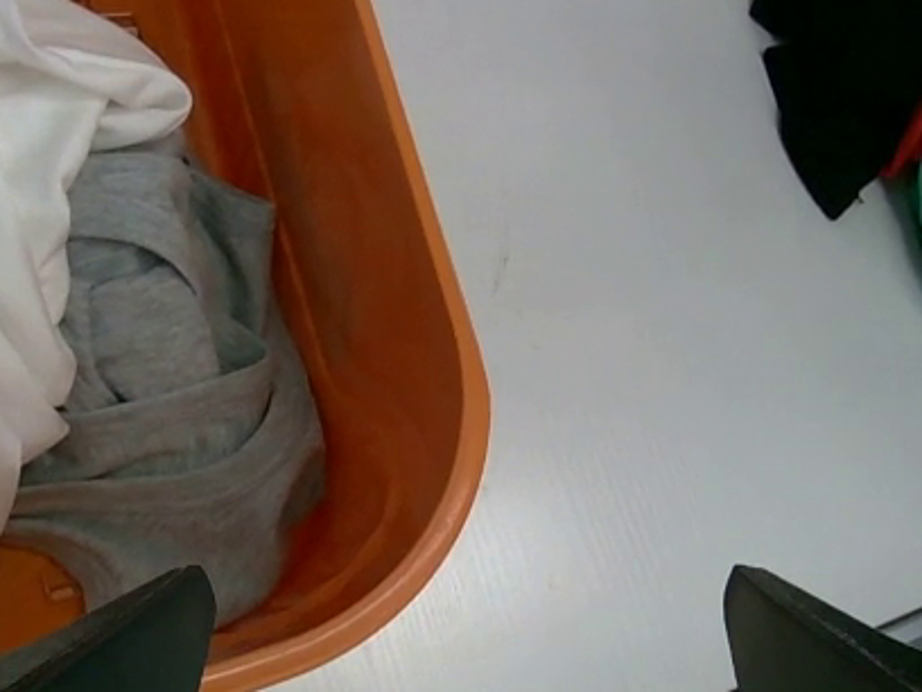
If you faced the camera, which of your ears, left or right, would be nearer to the orange basket at <256, 7>? Format: JSON -> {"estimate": "right"}
Would it be wrong to say the part of the grey garment at <186, 460> is in the left half of the picture? Format: JSON -> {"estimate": "no"}
